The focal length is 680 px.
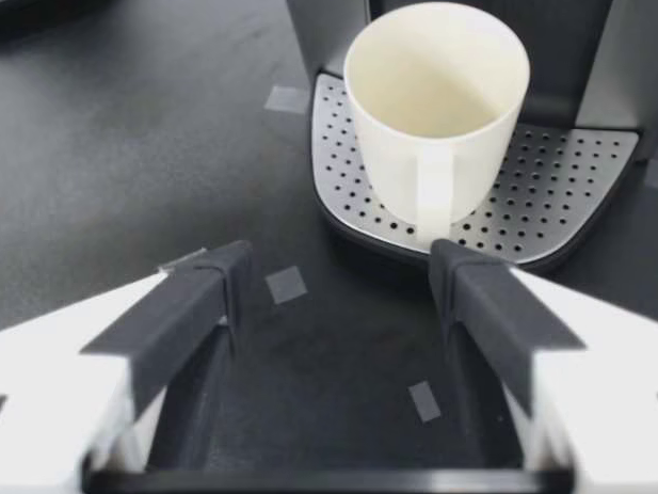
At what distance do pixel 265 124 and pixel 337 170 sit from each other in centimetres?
8.5

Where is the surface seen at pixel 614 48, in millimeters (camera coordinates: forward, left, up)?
(322, -135, 94)

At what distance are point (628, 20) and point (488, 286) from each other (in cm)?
26.6

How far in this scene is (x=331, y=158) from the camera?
0.379 m

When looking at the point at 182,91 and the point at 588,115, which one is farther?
the point at 182,91

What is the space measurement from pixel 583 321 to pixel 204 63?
428 millimetres

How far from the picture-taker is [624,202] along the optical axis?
1.262 ft

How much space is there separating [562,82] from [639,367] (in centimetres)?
31.8

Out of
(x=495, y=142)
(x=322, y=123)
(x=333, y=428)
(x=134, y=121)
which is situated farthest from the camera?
(x=134, y=121)

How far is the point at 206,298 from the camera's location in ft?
0.307

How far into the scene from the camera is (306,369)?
35.5 cm

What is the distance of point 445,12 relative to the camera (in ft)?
1.018

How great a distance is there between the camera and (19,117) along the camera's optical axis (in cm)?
46.0

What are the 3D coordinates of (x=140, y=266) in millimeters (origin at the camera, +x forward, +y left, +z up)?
(394, 109, -11)

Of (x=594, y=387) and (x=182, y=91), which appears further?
(x=182, y=91)

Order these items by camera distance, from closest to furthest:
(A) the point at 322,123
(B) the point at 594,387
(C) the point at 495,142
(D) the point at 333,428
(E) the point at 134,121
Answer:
(B) the point at 594,387, (C) the point at 495,142, (D) the point at 333,428, (A) the point at 322,123, (E) the point at 134,121

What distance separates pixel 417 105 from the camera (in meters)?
0.360

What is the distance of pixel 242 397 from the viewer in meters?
0.351

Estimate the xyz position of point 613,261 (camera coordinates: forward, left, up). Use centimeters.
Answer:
(36.8, -15.4, -0.8)

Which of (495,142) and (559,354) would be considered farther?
(495,142)

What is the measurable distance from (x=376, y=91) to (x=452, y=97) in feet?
0.152

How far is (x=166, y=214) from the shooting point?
41.0 cm

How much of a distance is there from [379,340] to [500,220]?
8.9 cm
